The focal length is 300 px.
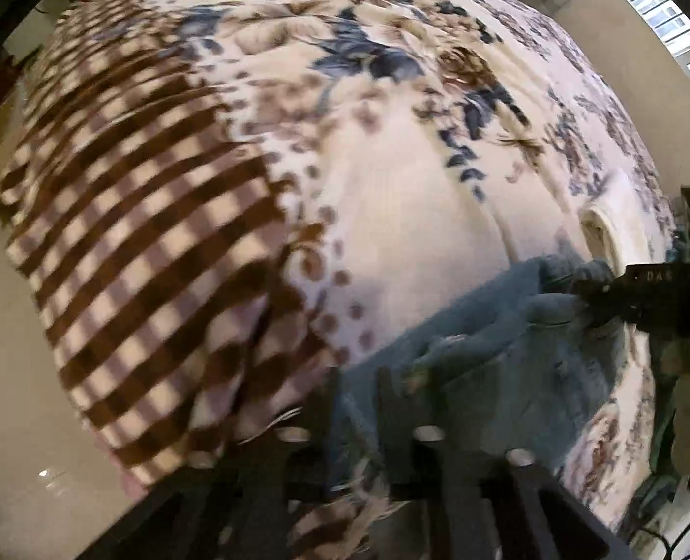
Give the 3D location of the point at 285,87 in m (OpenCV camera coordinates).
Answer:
(-0.041, -0.131, 0.172)

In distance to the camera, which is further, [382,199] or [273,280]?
[382,199]

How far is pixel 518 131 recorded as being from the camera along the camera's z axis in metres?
0.251

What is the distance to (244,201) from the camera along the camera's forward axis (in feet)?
0.484

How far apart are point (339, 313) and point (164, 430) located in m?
0.112

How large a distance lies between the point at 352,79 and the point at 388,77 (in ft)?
0.107

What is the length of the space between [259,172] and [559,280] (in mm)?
239

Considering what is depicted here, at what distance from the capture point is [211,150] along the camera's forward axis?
15.0cm

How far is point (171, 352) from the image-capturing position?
0.408 feet

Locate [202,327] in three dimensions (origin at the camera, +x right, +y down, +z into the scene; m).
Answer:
(-0.068, 0.022, 0.130)

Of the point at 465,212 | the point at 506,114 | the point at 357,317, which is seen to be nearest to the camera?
the point at 357,317

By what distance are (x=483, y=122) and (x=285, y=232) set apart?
0.222m

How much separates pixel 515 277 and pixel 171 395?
0.232 meters

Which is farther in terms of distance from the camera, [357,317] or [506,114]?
[506,114]

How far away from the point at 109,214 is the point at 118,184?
0.062 feet

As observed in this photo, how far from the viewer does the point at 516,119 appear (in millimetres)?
251

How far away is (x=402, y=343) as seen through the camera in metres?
0.163

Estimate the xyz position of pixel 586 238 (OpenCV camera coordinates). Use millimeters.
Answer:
(287, -55, 271)

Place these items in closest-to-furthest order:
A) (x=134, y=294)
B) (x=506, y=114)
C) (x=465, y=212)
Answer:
(x=134, y=294) < (x=465, y=212) < (x=506, y=114)

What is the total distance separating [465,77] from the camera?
0.247 metres

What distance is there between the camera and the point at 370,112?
190 mm

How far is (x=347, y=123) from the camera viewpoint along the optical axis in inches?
7.20

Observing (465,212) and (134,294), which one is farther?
(465,212)
